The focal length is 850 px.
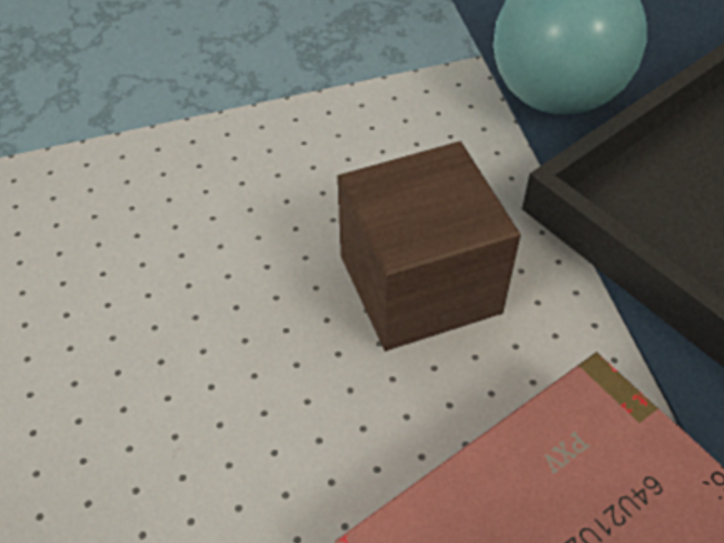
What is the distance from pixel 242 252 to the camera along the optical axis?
31.0cm

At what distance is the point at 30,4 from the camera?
1708 mm

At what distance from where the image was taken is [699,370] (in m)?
0.277

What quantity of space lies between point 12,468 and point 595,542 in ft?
0.565

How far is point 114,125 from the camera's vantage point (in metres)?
1.489

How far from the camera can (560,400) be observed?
0.242 meters

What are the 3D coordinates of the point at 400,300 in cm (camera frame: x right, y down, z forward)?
(1.2, 0.9, 26.2)

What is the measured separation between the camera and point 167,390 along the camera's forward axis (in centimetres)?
27.5

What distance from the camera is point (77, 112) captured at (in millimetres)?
1511

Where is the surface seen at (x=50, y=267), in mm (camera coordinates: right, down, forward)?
(-113, -1, 307)

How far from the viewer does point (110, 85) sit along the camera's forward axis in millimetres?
1554
